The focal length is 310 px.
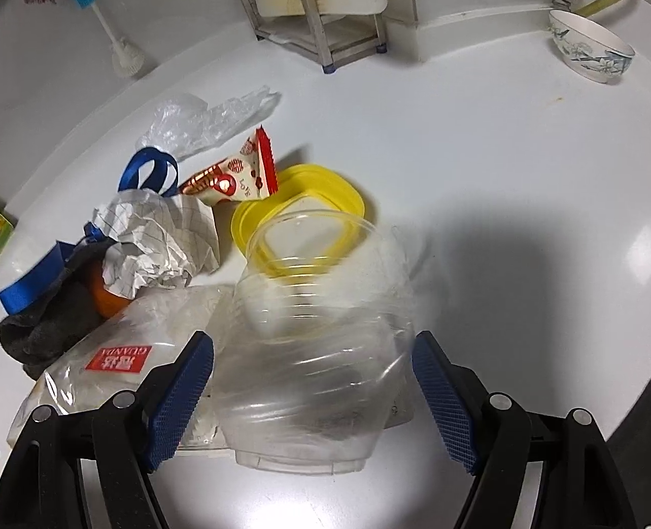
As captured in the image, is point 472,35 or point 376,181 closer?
point 376,181

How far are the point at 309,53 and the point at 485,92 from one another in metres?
0.191

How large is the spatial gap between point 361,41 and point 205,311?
0.988 feet

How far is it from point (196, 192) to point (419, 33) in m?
0.258

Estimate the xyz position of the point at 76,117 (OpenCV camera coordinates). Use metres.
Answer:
(-0.380, -0.227, 0.326)

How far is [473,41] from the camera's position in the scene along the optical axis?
261mm

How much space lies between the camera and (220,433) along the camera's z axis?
0.141 metres

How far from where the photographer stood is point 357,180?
0.659ft

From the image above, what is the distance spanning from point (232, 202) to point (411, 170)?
125 millimetres

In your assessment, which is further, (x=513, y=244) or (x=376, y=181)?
(x=376, y=181)

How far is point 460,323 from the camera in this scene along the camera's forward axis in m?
0.144

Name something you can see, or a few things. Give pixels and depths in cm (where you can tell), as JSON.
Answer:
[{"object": "clear plastic tub", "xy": [305, 352]}, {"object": "worktop", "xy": [514, 220], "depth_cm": 16.2}, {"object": "yellow lid", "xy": [301, 200], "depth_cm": 20.1}]

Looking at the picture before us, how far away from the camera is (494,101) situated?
0.215m

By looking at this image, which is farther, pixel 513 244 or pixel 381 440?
pixel 513 244

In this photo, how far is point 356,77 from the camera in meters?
0.265

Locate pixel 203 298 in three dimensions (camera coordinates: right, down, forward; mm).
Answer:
(-65, 18, 158)

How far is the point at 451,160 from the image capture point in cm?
19.3

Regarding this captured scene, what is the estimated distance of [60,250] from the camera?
0.146 meters
